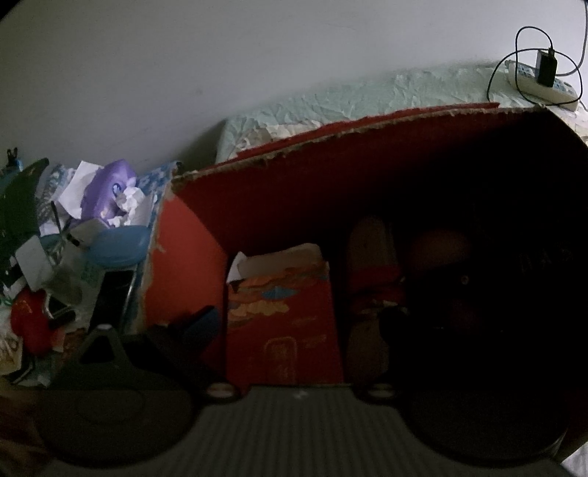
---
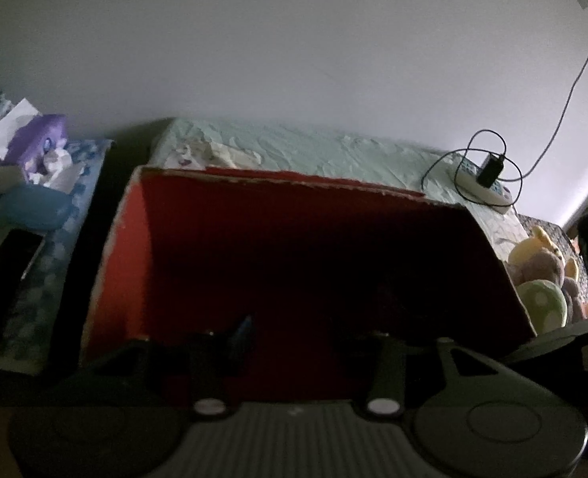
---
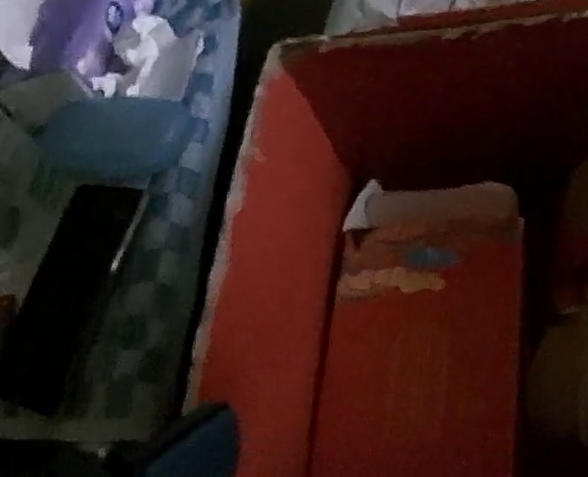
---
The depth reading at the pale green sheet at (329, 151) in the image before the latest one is 530 mm.
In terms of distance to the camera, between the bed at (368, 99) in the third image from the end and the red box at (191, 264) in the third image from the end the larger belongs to the bed.
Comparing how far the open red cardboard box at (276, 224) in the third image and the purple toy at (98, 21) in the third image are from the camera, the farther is the purple toy.
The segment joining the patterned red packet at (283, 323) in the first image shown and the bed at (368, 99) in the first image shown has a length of 395 mm.
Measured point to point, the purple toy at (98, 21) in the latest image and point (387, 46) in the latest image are 365 mm apart.
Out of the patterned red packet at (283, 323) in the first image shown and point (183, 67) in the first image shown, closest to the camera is the patterned red packet at (283, 323) in the first image shown.
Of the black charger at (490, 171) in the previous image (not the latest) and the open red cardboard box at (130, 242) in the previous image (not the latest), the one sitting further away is the black charger.
